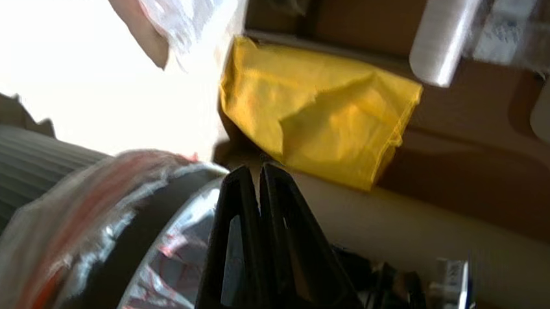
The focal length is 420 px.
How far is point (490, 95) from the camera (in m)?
0.865
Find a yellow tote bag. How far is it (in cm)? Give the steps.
Position in the image: (318, 105)
Endpoints: (222, 79), (401, 140)
Apparent size = √((401 − 222)² + (140 − 79)²) = 189 px
True size ≈ 34.2 cm
Depth = focal length × true size / apparent size = 420 × 34.2 / 189 = 76.0 cm
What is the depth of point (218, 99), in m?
0.830
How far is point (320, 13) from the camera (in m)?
0.886
